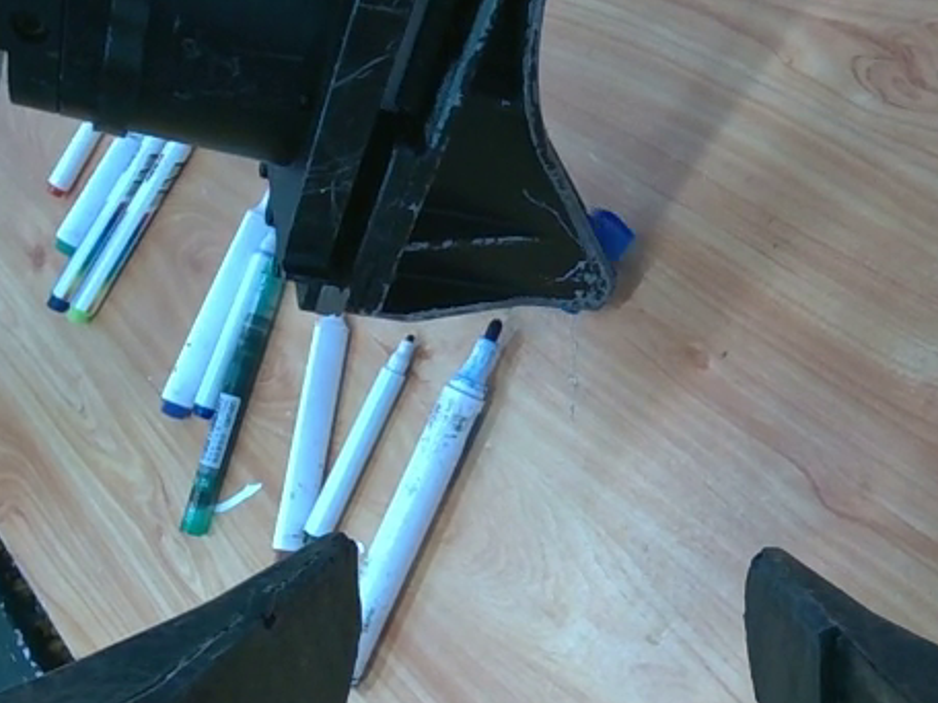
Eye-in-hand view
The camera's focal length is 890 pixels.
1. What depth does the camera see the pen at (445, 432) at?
298 millimeters.
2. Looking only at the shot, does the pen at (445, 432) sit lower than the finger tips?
No.
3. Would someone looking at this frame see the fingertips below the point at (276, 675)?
No.
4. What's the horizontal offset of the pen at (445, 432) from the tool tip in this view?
Left: 42 millimeters.
